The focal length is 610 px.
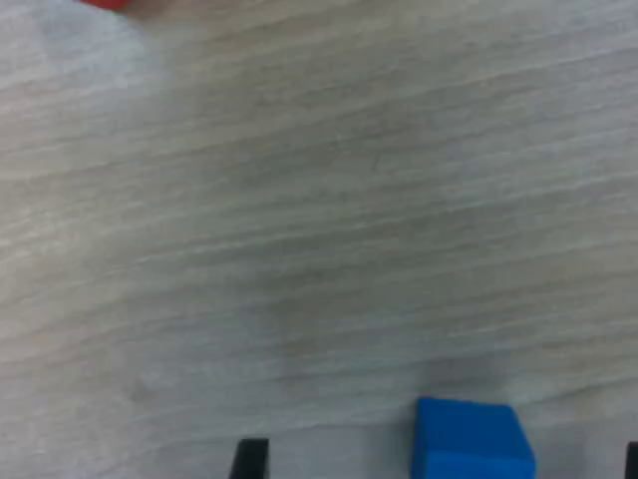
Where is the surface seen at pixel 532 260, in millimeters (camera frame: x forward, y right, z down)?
(156, 55, 5)

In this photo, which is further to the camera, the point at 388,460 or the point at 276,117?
the point at 388,460

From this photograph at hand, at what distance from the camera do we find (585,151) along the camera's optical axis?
0.148 m

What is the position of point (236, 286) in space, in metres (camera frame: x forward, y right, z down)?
(0.165, -0.022, 0.012)

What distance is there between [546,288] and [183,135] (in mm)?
101

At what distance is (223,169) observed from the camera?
0.517 ft

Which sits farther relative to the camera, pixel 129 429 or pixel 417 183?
pixel 129 429

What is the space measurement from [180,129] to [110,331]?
61 mm

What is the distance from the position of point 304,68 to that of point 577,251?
8.2 cm

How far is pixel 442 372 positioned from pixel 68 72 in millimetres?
125

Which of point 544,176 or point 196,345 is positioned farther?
point 196,345

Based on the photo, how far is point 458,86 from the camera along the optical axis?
0.482 feet

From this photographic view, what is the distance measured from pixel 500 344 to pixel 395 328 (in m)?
0.028

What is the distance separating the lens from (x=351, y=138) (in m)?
0.152

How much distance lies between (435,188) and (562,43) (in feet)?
0.143

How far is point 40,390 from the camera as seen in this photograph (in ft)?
0.586

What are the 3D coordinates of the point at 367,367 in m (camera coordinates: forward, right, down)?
(0.167, 0.014, 0.035)

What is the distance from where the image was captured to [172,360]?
17.2cm

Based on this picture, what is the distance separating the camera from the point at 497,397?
16.5 centimetres

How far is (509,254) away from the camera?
15.6 cm

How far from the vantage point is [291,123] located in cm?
15.3
